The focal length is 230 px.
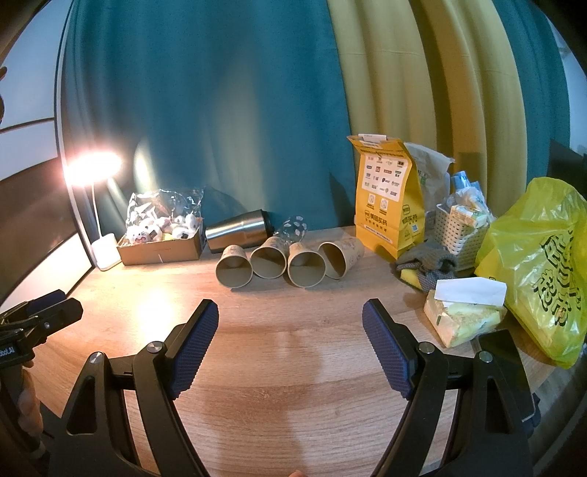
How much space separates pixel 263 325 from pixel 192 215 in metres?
0.38

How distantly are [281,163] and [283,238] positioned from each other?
0.647 ft

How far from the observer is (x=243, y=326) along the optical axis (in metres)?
0.35

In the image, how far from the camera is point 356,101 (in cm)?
49.6

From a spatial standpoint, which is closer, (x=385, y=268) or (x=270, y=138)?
(x=385, y=268)

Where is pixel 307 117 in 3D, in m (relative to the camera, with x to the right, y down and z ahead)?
(0.038, -0.306, 0.509)

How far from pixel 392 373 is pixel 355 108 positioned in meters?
0.60

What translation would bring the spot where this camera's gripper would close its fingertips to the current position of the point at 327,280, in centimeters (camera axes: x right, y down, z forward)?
(6.9, 4.3, 30.9)

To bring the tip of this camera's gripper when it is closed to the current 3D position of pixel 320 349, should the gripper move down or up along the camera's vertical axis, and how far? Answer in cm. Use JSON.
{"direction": "down", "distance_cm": 11.9}

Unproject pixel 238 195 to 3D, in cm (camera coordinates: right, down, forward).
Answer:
(-15.0, -12.6, 61.7)

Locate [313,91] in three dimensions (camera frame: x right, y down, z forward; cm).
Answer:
(5.3, -36.8, 47.8)

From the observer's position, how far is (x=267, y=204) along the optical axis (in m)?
0.61

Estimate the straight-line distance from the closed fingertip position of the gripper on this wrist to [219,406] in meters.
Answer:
0.21

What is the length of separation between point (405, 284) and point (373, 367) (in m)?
0.20

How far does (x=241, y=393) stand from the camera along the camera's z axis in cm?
23.8

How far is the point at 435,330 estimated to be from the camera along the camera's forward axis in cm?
28.1

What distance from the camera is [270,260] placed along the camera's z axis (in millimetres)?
491

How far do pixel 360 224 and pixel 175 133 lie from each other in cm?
53.0

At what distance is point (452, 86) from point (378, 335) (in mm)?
669

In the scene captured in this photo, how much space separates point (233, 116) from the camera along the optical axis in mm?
497

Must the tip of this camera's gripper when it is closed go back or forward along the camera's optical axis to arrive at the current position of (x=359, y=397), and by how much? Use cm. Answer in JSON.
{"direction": "forward", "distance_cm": 9.0}

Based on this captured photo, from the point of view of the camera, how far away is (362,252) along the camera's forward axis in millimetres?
484

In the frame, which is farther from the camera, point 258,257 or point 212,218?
point 212,218

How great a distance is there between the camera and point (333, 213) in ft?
2.09
